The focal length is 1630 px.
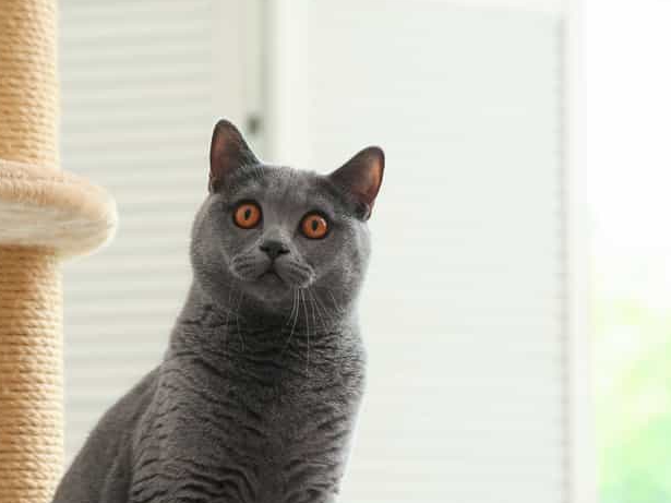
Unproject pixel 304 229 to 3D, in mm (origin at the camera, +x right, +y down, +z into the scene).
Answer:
(-26, -18, 1362)

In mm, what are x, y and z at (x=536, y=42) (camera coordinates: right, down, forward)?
(357, -372, 2979)

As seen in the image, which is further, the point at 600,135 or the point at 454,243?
the point at 600,135

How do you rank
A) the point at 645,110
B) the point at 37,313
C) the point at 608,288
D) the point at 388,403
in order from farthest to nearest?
the point at 608,288 > the point at 645,110 > the point at 388,403 > the point at 37,313

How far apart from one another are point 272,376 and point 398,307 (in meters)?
1.44

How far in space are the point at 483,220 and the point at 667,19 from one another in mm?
2234

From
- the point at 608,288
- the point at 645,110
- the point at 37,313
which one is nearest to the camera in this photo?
the point at 37,313

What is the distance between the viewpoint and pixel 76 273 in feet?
9.14

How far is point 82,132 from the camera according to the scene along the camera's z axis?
285cm

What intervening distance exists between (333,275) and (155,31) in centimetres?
158

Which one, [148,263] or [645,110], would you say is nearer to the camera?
[148,263]

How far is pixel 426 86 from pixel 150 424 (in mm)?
1587

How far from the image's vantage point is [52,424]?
1.75m

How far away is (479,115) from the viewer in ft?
9.56

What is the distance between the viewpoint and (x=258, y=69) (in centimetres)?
286

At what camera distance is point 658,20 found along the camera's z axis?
4.90 meters

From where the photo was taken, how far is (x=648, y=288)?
6836 millimetres

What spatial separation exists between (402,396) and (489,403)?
16cm

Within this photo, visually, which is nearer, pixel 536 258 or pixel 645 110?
pixel 536 258

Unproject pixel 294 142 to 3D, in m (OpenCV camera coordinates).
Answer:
(-0.07, -0.18, 2.78)

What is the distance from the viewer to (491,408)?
9.28ft

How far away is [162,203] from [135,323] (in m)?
0.21

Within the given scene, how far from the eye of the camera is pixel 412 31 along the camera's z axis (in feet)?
9.47
